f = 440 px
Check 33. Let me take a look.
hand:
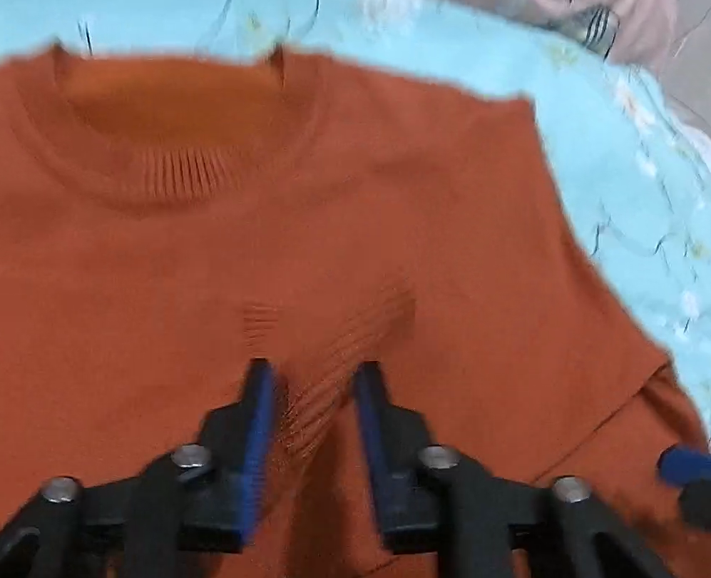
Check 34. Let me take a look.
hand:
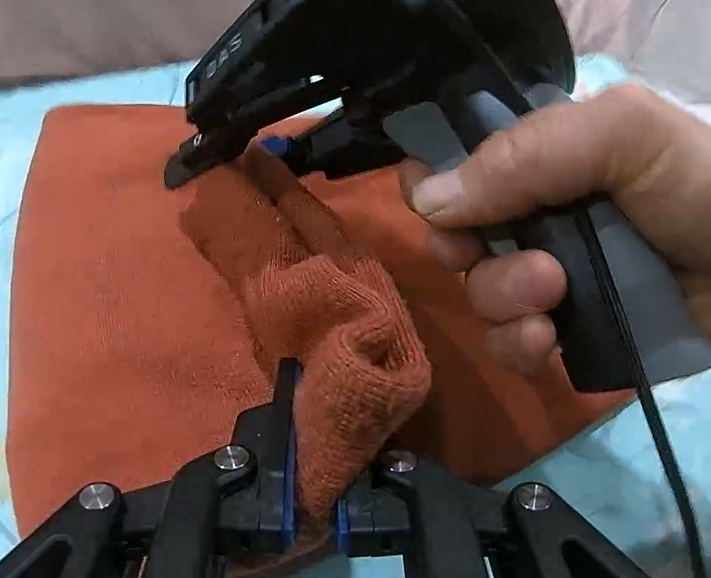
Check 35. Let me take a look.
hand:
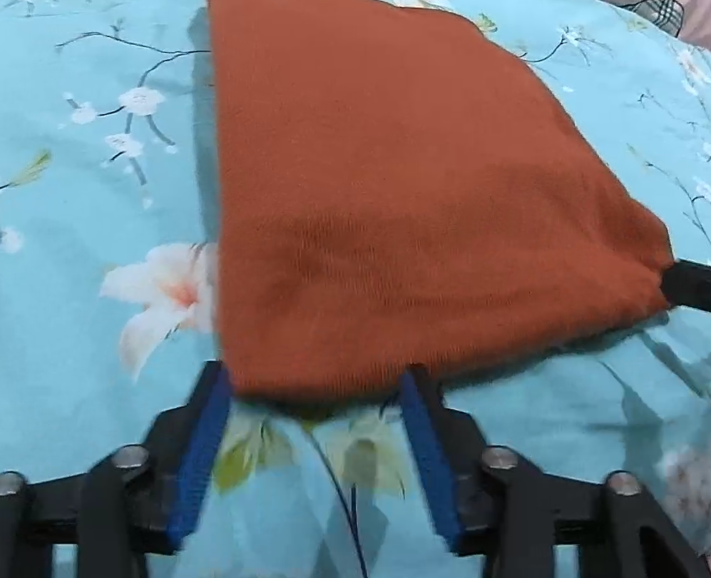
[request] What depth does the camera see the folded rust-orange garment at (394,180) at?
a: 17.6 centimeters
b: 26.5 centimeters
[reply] a
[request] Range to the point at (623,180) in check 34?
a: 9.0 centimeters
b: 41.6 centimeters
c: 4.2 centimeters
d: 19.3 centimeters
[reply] a
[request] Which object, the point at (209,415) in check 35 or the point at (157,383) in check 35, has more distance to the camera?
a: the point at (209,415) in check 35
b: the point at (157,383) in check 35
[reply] b
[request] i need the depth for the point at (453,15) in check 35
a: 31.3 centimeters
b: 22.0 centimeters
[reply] a
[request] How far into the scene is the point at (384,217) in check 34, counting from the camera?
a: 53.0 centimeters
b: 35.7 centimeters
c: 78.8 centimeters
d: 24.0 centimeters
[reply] d
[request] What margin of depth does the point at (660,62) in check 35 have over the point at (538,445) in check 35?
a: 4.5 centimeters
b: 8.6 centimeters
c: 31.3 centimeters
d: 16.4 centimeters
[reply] c
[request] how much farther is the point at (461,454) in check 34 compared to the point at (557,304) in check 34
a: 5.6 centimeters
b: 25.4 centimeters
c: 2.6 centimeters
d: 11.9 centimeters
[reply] a
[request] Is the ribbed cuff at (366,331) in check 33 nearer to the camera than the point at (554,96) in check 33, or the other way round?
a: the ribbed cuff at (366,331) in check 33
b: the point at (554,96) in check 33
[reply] a
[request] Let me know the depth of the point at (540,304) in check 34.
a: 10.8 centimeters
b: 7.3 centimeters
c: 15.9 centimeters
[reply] a
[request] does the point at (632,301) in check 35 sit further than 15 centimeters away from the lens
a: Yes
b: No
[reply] a
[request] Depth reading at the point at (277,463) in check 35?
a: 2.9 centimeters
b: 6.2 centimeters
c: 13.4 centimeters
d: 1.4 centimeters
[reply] c
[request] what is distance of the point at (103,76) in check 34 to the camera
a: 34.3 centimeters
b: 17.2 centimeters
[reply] a
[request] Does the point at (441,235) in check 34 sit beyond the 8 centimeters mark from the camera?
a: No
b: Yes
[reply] b
